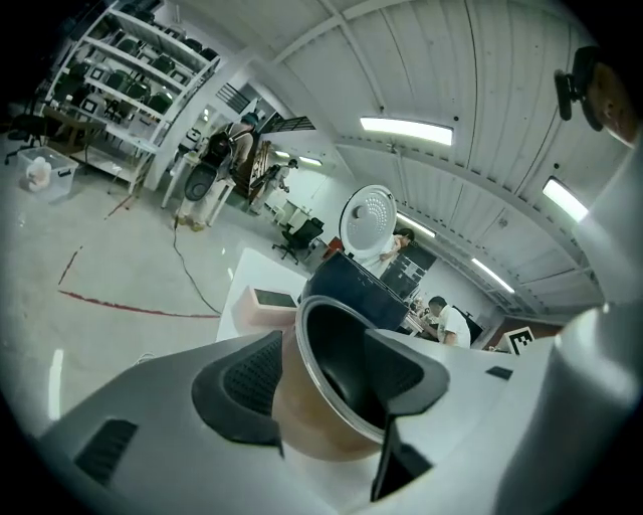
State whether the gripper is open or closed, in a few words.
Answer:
Open, around a container's rim
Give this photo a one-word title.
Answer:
Workshop
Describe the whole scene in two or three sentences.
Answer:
A wide-angle camera looks across a bright, workshop-like room with a pale floor, a curved white ceiling and long strip lights. In the foreground, dark gripper fingers are on either side of a round, open container, with a white, perforated round object just beyond it. Several people are in the background, and a white shelving unit full of dark items stands at the upper left.
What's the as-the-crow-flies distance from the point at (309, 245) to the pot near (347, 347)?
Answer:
3.40 m
